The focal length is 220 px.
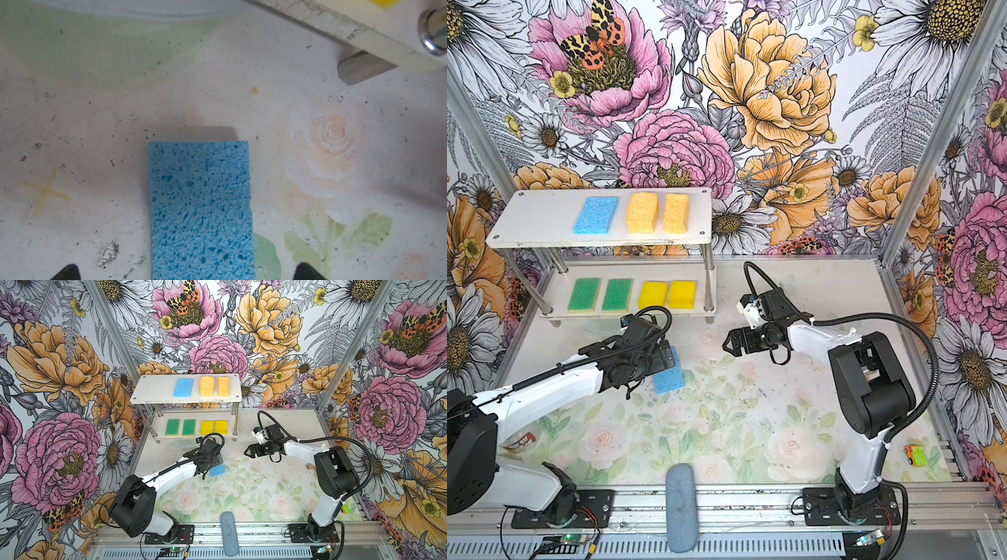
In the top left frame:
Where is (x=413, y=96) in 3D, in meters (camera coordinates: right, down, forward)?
(0.196, -0.041, 0.271)

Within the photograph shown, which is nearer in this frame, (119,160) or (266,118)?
(119,160)

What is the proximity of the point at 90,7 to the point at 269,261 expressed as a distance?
0.236m

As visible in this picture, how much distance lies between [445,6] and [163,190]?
21.7 centimetres

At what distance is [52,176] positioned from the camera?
135mm

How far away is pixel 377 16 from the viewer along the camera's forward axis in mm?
164

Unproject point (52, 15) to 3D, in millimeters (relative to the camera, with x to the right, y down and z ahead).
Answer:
(-125, -85, 147)

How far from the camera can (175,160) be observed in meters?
0.152

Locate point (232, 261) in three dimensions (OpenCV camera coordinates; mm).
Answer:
(5, 83, 158)

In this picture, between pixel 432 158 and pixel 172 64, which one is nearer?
pixel 172 64

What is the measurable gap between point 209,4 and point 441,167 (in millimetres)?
288

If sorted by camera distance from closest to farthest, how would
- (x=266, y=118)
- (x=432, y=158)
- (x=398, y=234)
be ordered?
(x=266, y=118)
(x=398, y=234)
(x=432, y=158)

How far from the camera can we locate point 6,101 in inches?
5.10

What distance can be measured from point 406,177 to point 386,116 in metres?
0.061

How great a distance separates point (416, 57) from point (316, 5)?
0.278 ft

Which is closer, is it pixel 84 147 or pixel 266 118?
pixel 84 147

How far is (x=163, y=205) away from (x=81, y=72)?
0.359 ft

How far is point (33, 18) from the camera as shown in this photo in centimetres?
14.2

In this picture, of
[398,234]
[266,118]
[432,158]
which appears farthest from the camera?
[432,158]

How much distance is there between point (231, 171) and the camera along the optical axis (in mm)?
167

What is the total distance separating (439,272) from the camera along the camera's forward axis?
25.4 cm

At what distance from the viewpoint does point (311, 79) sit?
0.225 m

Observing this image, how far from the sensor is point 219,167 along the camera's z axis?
164mm
